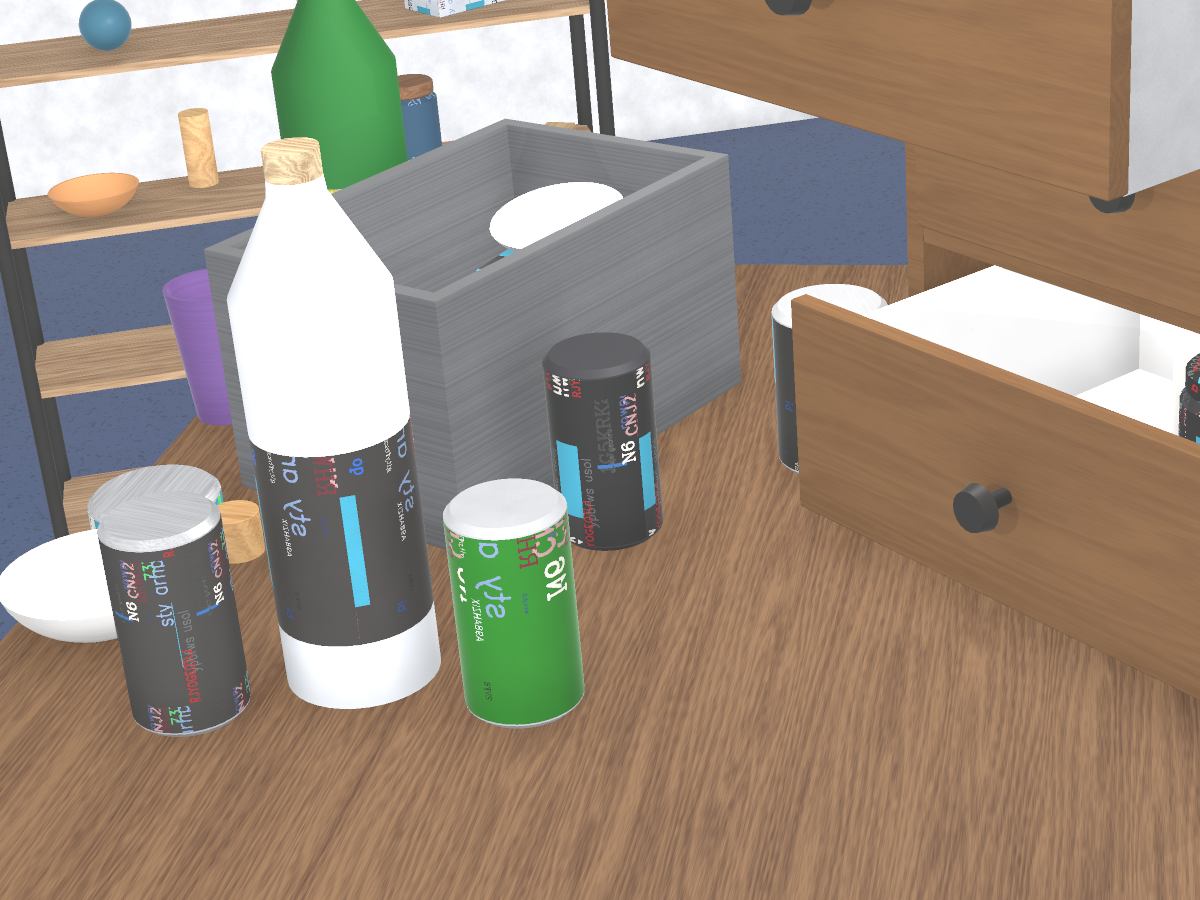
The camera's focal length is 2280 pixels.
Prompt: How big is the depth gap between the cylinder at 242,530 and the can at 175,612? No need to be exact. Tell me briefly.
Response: Around 0.2 m deeper.

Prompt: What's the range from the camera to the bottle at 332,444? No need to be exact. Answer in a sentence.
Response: Its depth is about 1.2 m.

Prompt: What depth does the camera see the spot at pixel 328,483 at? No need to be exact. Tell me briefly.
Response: Approximately 1.2 m.

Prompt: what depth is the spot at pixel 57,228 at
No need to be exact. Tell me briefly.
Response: Somewhere near 2.5 m.

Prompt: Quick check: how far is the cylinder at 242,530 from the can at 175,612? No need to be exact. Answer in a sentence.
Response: They're about 0.2 m apart.

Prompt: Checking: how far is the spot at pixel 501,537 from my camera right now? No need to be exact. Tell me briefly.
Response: Close to 1.2 m.

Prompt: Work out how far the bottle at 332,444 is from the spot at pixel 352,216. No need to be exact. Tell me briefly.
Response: Roughly 0.4 m in a straight line.

